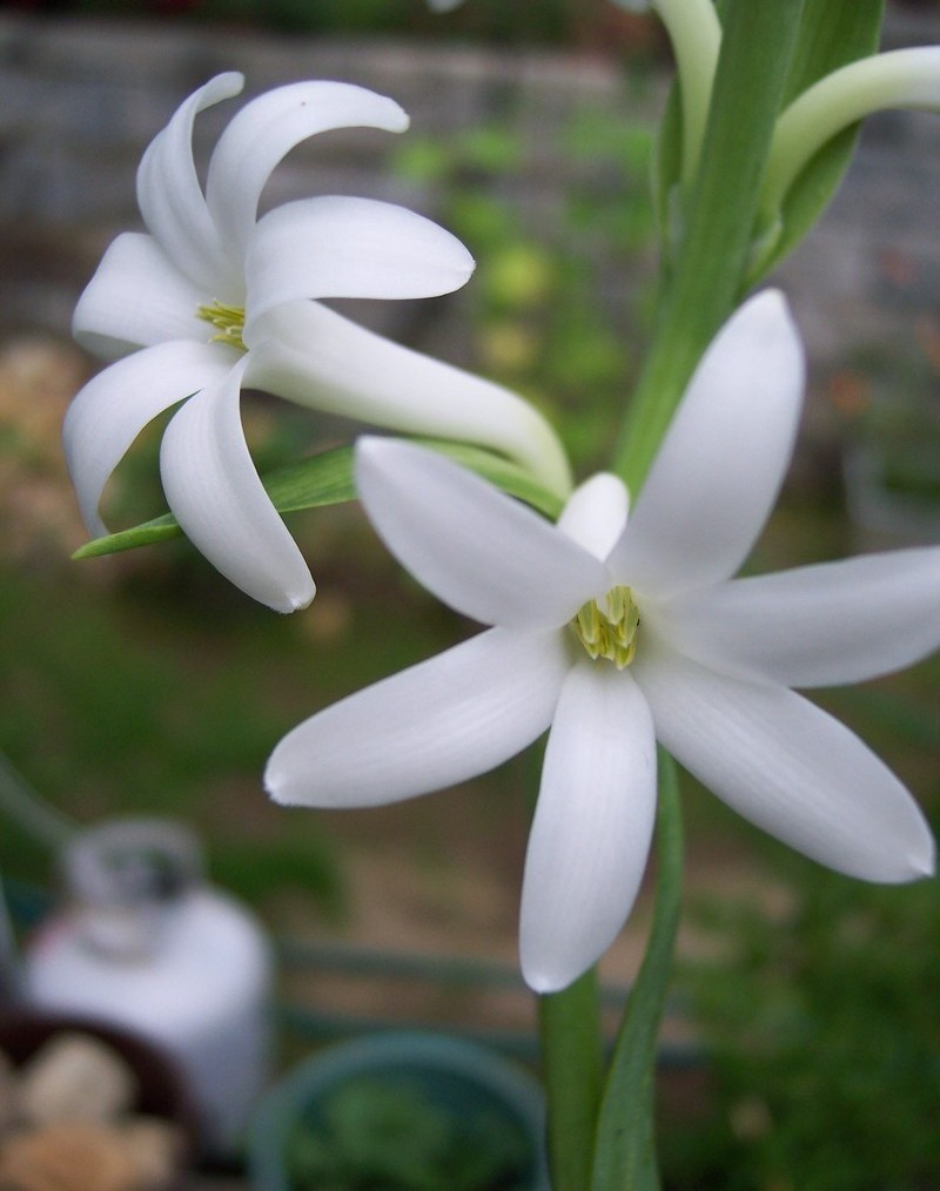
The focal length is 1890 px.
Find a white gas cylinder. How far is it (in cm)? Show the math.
Location: (162, 962)
Endpoints: (79, 836), (253, 1105)
Size in the image = √((253 - 79)² + (1105 - 836)²) = 320 px
Physical size ≈ 40.7 cm
Distance = focal length × physical size / size in the image = 1890 × 40.7 / 320 = 240.4 cm
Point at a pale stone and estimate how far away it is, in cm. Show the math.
Location: (75, 1082)
Endpoints: (20, 1084), (136, 1080)
Size in the image = √((136 - 20)² + (1084 - 1080)²) = 116 px
Physical size ≈ 13.1 cm
Distance = focal length × physical size / size in the image = 1890 × 13.1 / 116 = 213.4 cm
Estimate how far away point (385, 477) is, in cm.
103.6
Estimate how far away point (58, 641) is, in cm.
359.2
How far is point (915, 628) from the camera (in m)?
1.058
